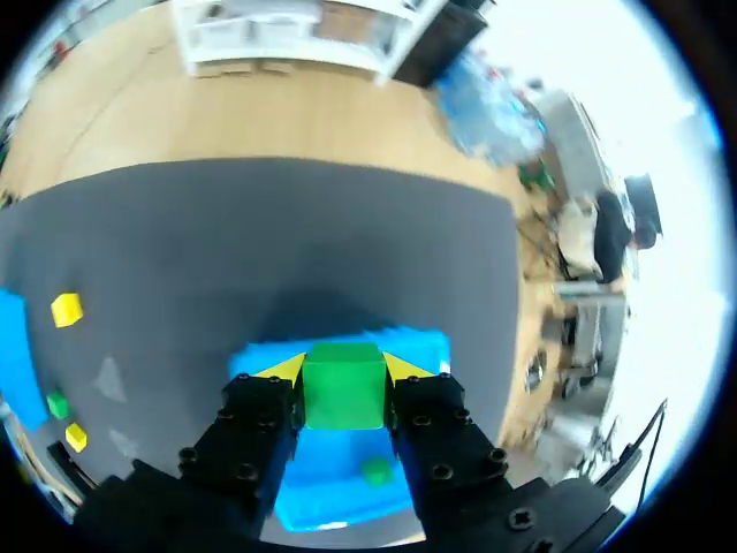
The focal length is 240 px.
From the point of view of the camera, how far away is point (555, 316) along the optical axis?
1.43 metres

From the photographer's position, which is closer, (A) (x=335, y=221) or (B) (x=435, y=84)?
(A) (x=335, y=221)

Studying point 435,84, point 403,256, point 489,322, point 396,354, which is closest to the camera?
point 396,354

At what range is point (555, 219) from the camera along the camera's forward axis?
135.1cm

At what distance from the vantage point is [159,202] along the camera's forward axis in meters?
0.19

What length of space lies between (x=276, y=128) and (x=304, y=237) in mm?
1024

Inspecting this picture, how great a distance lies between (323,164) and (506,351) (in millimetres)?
362

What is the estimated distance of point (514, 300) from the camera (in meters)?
0.31

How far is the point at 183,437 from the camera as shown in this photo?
17.5 cm

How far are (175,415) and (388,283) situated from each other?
286 millimetres

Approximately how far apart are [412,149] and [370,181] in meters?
1.10

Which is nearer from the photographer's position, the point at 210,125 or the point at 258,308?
the point at 258,308

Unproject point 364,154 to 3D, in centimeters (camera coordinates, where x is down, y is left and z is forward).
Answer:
(-55.2, -5.0, 109.0)

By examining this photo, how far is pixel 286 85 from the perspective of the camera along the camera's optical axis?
0.99 m

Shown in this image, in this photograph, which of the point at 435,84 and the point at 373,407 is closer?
the point at 373,407

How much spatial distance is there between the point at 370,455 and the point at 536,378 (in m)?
1.82

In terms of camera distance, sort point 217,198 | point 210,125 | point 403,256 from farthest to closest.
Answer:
1. point 210,125
2. point 403,256
3. point 217,198

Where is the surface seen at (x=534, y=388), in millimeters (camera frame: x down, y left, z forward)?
(922, -1388, 1312)

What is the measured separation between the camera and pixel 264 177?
224 millimetres

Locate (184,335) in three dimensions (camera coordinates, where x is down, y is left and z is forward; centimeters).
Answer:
(6.6, 16.7, 19.2)

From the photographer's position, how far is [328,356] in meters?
0.10

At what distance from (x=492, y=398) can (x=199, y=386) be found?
0.40 meters

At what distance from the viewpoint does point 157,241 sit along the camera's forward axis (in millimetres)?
188
